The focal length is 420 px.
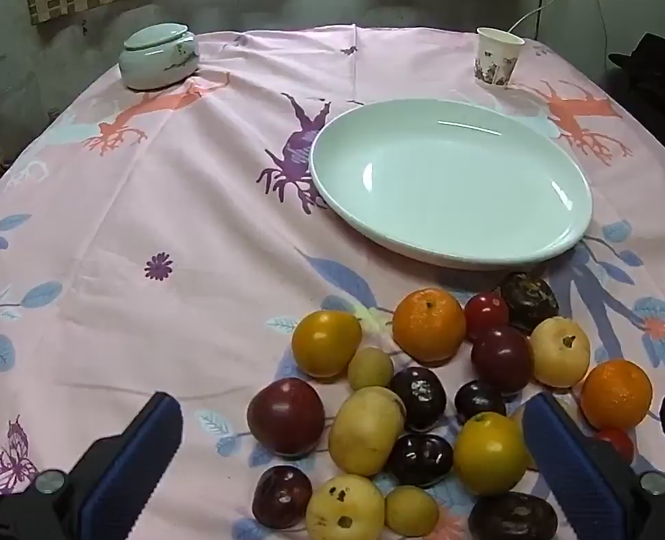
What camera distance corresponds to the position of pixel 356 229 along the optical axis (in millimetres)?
324

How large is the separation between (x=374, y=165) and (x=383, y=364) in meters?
0.22

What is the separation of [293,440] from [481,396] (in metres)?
0.10

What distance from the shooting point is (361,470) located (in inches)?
7.12

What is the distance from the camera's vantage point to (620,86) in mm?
1090

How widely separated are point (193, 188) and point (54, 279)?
0.16m

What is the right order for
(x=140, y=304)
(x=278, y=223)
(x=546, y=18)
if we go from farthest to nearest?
(x=546, y=18) → (x=278, y=223) → (x=140, y=304)

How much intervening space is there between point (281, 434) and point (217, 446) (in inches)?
1.84

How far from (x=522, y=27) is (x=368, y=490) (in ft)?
4.56

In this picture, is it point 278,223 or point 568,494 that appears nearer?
point 568,494

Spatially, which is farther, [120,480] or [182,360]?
[182,360]

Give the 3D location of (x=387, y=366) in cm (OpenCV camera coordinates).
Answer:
(3.0, 5.3, 22.7)

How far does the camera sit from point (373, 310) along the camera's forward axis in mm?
278

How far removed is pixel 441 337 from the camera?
0.23 metres

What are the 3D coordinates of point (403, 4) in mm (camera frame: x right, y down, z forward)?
(205, -805, 1072)

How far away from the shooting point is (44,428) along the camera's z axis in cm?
20.8

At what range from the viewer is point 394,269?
30.3cm

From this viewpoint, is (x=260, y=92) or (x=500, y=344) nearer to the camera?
(x=500, y=344)

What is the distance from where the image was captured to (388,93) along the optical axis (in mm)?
523

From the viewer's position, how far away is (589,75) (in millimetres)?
1165

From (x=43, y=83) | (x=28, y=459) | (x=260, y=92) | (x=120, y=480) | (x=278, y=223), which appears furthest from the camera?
(x=43, y=83)

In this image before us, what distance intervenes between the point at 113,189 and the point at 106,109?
24.9 cm

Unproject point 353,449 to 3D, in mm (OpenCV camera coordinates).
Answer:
(9, 82, 180)
